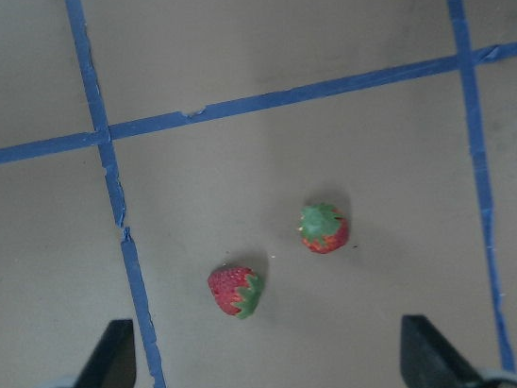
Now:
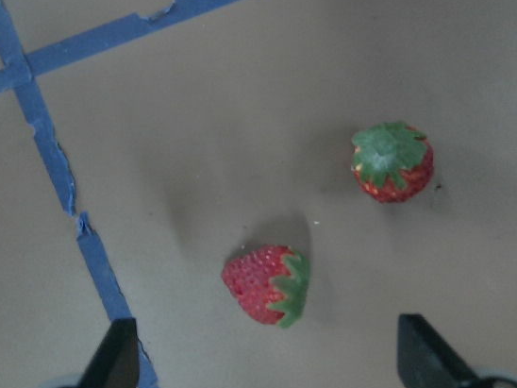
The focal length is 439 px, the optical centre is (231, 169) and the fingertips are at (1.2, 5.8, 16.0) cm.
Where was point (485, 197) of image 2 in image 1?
[385, 258]
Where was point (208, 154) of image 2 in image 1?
[211, 203]
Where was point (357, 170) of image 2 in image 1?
[299, 230]
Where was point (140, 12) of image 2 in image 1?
[182, 111]
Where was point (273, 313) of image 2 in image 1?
[234, 309]
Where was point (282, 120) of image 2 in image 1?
[260, 189]
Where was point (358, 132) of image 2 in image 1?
[305, 206]
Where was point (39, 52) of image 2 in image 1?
[117, 125]
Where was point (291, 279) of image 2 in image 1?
[248, 290]
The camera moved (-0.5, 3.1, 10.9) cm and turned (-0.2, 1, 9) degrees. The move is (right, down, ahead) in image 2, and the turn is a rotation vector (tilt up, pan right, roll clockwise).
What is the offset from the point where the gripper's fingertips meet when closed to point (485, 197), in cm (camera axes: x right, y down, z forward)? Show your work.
Same point in image 1: (385, 258)
Lens distortion: small
Without the rotation = (385, 258) rotated by (0.2, -1, -9) degrees = (388, 231)
Parallax in x = 388 - 485 = -97 px
Pixels from centre = 388 - 231 = 157 px
Depth = (focal length × move right - pixels from centre × move ahead) / parallax = (439 × (-0.5) - 157 × 10.9) / (-97) = (-219.5 - 1711.3) / (-97) = -1930.8 / (-97) = 19.9 cm
Right of the camera = (x - centre x) × depth / focal length = (485 - 231) × 19.9 / 439 = 11.5 cm
Down from the camera = (y - centre y) × depth / focal length = (197 - 169) × 19.9 / 439 = 1.3 cm
Offset = (right, down, depth) - fingertips = (11.5, 1.3, 19.9) - (1.2, 5.8, 16.0) = (10.3, -4.5, 3.9) cm
Between the fingers? no
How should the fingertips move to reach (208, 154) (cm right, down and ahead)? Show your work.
Same point in image 1: (211, 203)
Lens distortion: small
Without the rotation = (211, 203) rotated by (0.2, -1, -9) degrees = (209, 205)
Parallax in y = 205 - 154 = 51 px
Pixels from centre = 205 - 169 = 36 px
Depth = (focal length × move down - pixels from centre × move ahead) / parallax = (439 × 3.1 - 36 × 10.9) / 51 = (1360.9 - 392.4) / 51 = 968.5 / 51 = 19.0 cm
Right of the camera = (x - centre x) × depth / focal length = (208 - 231) × 19.0 / 439 = -1.0 cm
Down from the camera = (y - centre y) × depth / focal length = (154 - 169) × 19.0 / 439 = -0.6 cm
Offset = (right, down, depth) - fingertips = (-1.0, -0.6, 19.0) - (1.2, 5.8, 16.0) = (-2.2, -6.4, 3.0) cm
Between the fingers? no
